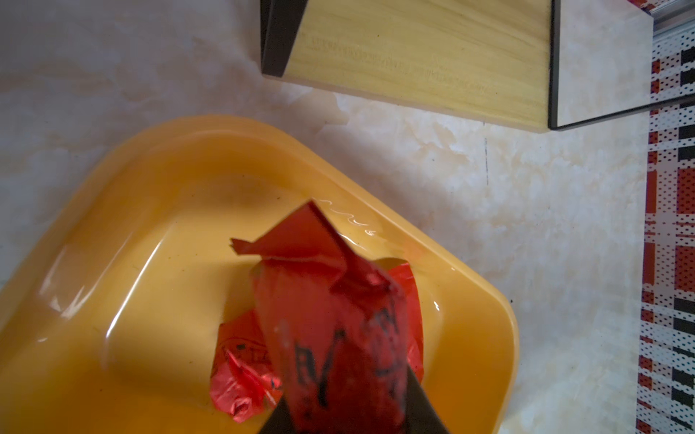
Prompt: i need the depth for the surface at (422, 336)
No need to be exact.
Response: 194 mm

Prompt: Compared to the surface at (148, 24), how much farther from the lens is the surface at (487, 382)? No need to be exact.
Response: 42 mm

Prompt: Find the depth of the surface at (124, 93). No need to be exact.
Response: 129 mm

